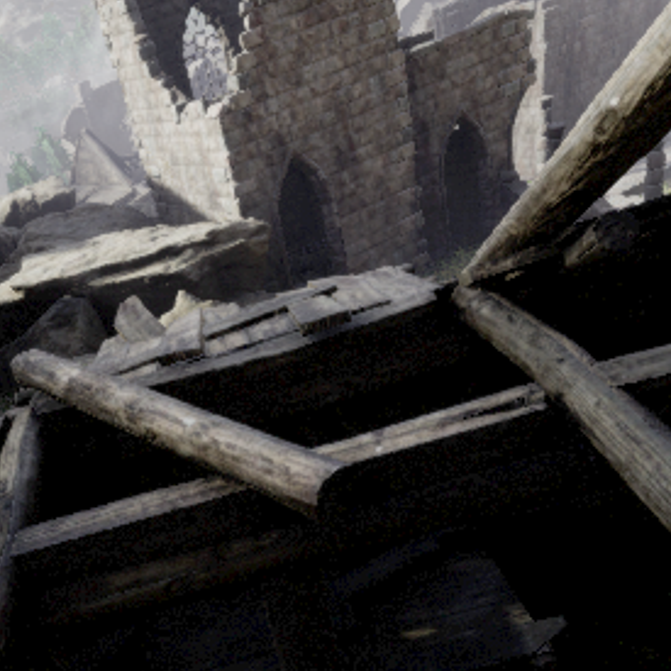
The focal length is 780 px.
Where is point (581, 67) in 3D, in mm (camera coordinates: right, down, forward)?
(10106, -11122, 40892)

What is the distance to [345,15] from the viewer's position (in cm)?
2360

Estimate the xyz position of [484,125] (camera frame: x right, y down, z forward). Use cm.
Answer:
(435, -635, 2883)

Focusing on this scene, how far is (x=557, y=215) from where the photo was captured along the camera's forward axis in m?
6.33

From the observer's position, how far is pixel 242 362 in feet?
26.5

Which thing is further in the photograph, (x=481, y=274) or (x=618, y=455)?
(x=481, y=274)

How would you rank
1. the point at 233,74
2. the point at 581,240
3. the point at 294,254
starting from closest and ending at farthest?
1. the point at 581,240
2. the point at 233,74
3. the point at 294,254

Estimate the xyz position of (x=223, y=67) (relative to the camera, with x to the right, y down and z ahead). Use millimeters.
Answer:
(-9627, -20506, 67007)

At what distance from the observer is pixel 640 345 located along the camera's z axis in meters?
9.03

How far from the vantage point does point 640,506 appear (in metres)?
9.94

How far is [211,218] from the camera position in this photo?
24.5 meters

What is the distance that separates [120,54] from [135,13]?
1.55 metres

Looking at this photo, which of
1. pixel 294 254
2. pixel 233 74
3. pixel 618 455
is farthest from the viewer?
pixel 294 254

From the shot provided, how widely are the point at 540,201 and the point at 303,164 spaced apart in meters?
18.0

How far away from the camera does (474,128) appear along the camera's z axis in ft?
93.8

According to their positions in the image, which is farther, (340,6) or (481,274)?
(340,6)

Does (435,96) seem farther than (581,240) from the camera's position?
Yes

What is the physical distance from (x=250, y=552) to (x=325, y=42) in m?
19.8

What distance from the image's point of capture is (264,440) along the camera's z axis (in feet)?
18.7

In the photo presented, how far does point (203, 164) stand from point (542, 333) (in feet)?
59.2

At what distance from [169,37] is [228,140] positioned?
6371 millimetres

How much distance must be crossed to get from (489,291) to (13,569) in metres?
5.10

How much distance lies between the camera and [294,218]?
1199 inches
